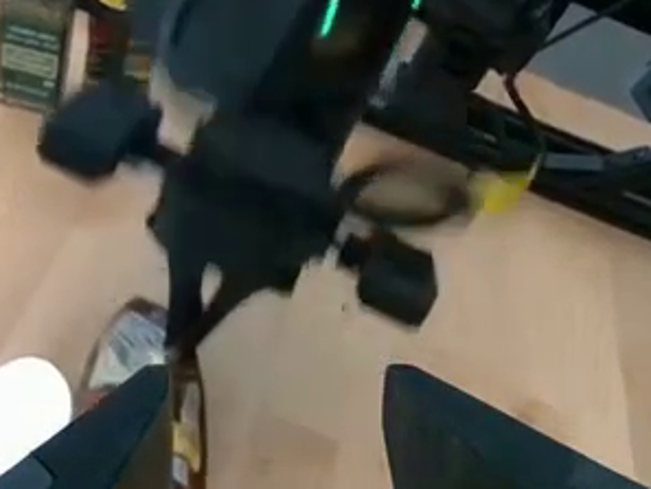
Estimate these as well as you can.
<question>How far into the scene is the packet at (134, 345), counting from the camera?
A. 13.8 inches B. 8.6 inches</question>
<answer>A</answer>
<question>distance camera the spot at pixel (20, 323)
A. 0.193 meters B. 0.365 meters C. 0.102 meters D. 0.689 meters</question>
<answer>B</answer>
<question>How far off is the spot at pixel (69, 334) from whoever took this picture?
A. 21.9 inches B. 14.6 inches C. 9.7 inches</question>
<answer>B</answer>
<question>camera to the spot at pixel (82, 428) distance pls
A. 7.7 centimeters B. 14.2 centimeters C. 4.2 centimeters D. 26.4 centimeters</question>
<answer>A</answer>
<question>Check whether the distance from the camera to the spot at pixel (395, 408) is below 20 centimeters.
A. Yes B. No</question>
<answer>A</answer>
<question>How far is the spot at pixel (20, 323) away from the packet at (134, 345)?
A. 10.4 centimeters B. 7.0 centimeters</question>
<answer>B</answer>
